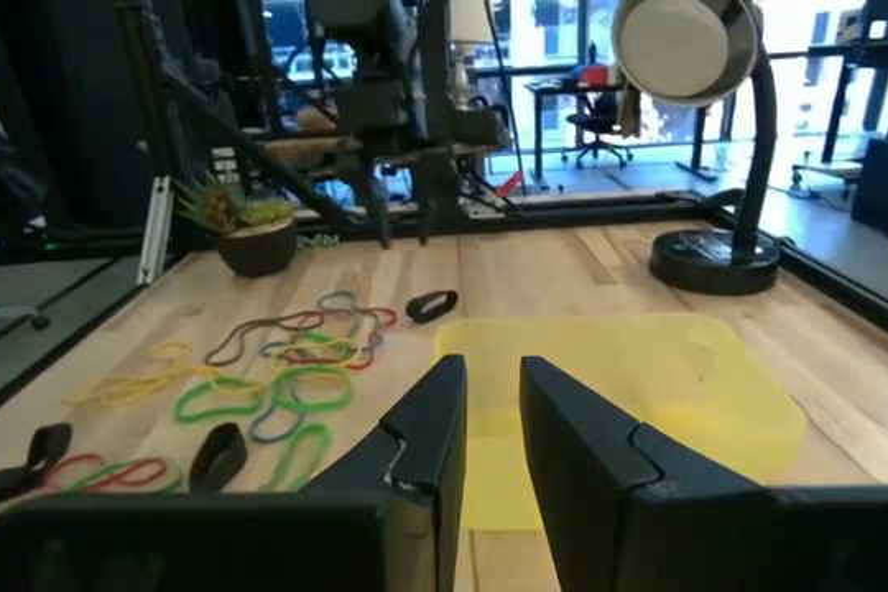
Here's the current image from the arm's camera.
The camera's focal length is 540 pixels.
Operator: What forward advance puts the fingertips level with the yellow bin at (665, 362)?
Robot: 22.9 centimetres
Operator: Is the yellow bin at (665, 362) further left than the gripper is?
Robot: no
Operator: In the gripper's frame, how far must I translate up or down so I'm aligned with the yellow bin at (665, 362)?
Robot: down: 11.5 centimetres
